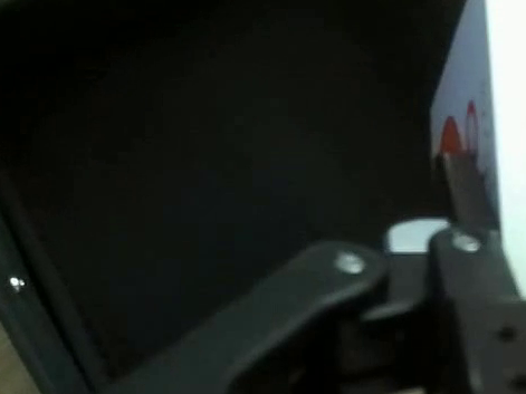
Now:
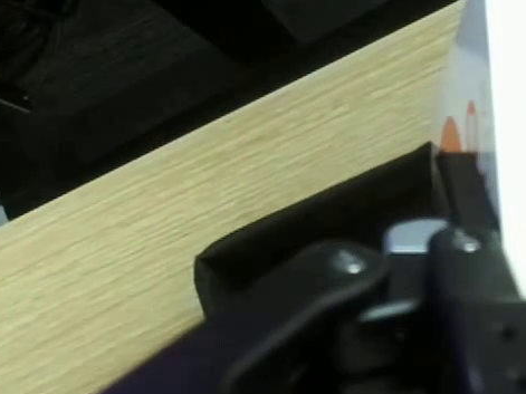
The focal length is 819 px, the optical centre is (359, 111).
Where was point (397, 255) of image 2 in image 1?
on the gripper
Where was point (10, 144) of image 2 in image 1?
out of view
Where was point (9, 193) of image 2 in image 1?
out of view
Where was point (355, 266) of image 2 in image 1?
on the gripper
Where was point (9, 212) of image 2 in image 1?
out of view
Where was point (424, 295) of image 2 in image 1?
on the gripper
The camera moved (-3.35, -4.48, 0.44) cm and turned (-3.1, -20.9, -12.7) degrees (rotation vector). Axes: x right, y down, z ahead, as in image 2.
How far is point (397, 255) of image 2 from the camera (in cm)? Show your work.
In image 1: it moves with the camera, so can't triangulate
Estimated depth ~ 13.3 cm
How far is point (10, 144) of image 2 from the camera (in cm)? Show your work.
In image 1: out of view, so can't triangulate
Estimated depth ~ 119.9 cm
